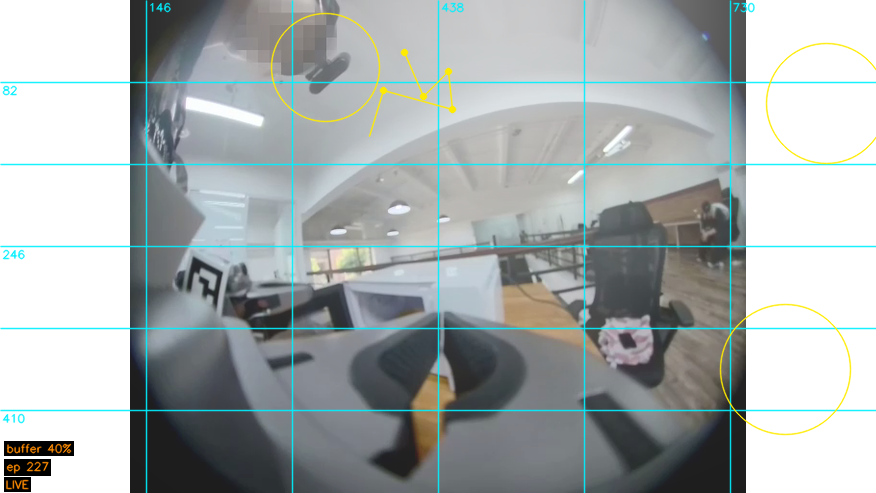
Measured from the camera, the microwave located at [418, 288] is 28.3cm away.
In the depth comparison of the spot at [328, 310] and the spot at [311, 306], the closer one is the spot at [311, 306].
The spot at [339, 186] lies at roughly 172.0cm from the camera.
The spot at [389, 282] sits 30.8cm from the camera.
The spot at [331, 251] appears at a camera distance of 485.1cm.
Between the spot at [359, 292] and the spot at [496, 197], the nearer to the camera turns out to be the spot at [359, 292].
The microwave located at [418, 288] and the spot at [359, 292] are 25.5cm apart.
